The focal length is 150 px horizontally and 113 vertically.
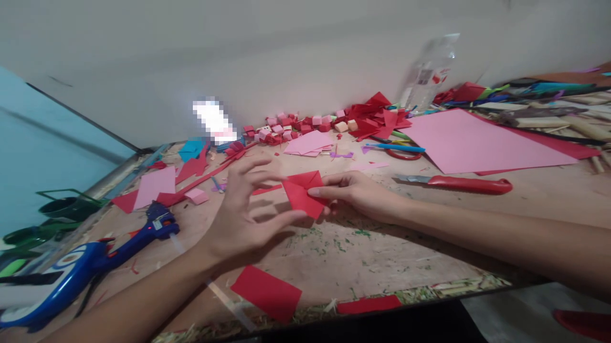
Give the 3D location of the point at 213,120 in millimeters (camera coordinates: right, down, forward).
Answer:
(-298, -227, 494)

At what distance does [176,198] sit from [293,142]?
334 mm

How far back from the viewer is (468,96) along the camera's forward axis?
45.7 centimetres

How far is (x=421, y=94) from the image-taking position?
0.436 metres

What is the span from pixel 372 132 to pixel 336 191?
0.324 metres

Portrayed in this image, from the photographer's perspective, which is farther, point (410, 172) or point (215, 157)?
point (215, 157)

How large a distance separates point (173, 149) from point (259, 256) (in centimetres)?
58.1

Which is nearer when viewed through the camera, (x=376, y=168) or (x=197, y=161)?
(x=376, y=168)

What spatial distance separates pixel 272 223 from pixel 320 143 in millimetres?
323

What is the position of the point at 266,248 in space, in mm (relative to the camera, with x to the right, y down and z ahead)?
(-56, 152, 223)

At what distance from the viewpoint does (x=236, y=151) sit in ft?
1.463

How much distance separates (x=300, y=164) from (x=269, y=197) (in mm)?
132

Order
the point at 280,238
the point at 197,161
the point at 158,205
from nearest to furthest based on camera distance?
the point at 280,238 < the point at 158,205 < the point at 197,161

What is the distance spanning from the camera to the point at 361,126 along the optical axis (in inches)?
17.53

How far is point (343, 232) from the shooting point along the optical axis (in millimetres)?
227

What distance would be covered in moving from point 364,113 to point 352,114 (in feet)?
0.115

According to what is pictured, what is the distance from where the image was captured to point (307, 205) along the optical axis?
21.7 centimetres

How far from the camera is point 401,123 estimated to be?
16.94 inches

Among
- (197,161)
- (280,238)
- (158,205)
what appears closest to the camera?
(280,238)

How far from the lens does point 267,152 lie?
433mm

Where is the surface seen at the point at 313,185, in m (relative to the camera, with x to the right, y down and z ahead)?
(0.014, 0.026, 0.226)

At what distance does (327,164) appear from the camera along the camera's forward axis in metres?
0.354
